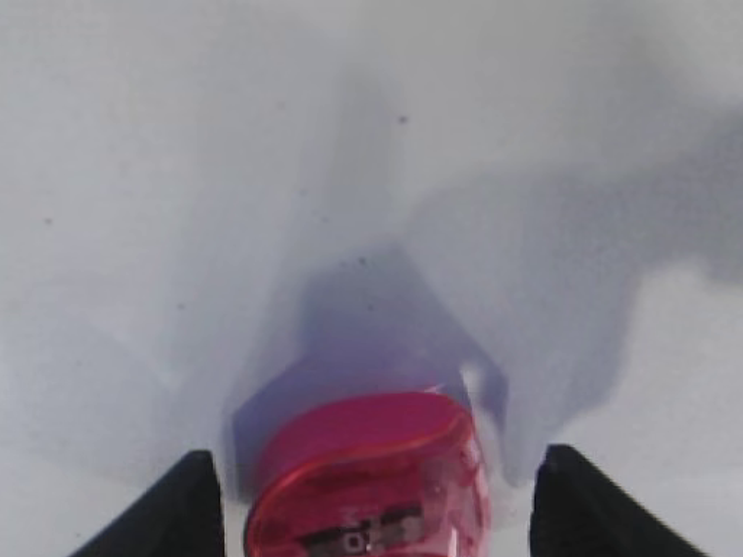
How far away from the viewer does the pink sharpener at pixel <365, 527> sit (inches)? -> 4.5 inches
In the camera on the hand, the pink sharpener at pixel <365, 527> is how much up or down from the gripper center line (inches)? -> Down 0.2 inches
